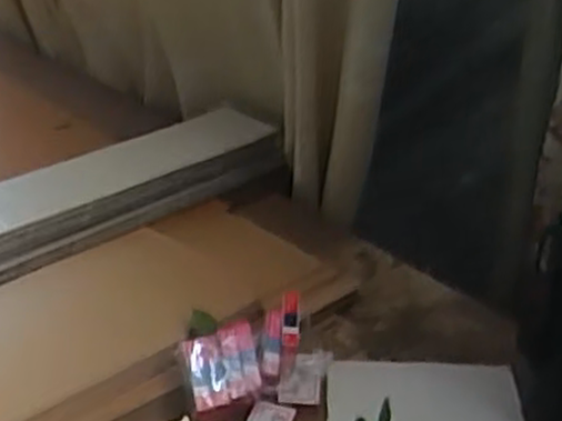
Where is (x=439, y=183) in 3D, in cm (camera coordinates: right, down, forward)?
(18.5, -3.1, 100.1)

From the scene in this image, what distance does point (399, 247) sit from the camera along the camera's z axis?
1045 mm

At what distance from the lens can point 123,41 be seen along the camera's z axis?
1.384 metres

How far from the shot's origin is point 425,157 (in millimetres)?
1011

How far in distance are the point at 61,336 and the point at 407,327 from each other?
0.355 m

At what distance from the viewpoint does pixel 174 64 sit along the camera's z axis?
1.311 metres

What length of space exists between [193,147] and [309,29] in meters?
0.217

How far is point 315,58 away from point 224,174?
7.60 inches

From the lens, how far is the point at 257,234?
38.45 inches

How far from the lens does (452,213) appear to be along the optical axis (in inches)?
38.84

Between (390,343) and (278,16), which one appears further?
(278,16)

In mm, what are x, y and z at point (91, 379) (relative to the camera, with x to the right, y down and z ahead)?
(-172, 153, 778)

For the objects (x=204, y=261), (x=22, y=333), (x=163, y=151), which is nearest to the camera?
(x=22, y=333)

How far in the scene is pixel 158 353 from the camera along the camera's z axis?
0.799m

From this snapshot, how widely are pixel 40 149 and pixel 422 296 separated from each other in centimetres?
64.2

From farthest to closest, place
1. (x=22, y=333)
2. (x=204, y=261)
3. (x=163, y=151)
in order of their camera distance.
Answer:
(x=163, y=151) → (x=204, y=261) → (x=22, y=333)

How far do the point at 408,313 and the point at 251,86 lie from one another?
45.1 cm

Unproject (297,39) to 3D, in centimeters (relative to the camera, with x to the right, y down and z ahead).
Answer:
(2.1, -22.5, 112.2)

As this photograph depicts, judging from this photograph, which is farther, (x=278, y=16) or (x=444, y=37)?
(x=278, y=16)

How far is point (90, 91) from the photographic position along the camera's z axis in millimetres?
1491

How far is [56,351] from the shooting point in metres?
0.812

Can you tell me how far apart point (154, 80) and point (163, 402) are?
73.2 cm

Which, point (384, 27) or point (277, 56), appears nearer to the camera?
point (384, 27)
